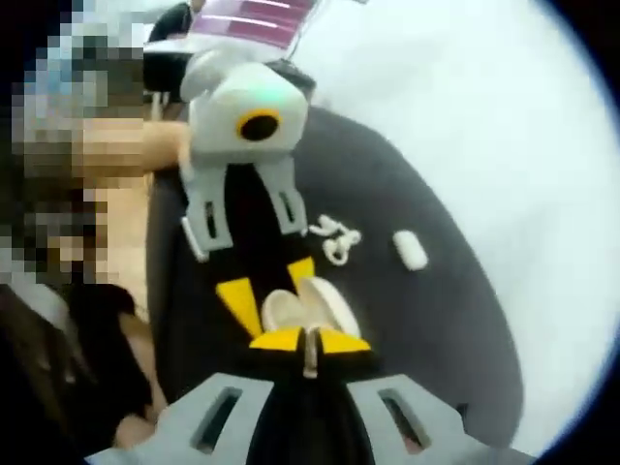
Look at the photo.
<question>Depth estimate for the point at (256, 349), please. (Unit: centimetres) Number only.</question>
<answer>7.7</answer>
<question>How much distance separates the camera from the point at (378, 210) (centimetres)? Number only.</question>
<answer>31.2</answer>
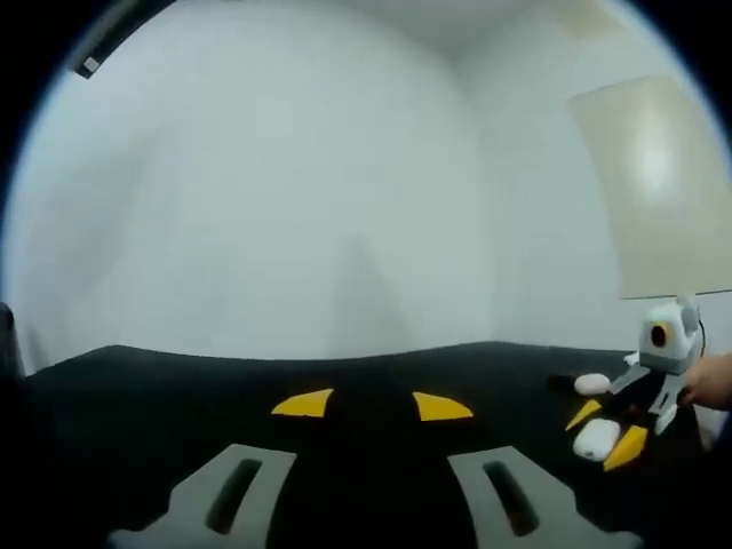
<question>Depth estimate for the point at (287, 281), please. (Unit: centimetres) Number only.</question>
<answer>52.6</answer>
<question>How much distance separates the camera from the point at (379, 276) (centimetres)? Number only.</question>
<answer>64.3</answer>
